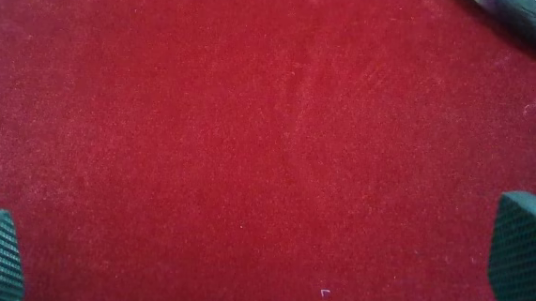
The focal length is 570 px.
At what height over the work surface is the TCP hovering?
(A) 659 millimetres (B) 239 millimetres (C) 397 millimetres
B

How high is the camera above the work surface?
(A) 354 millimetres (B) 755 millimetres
A

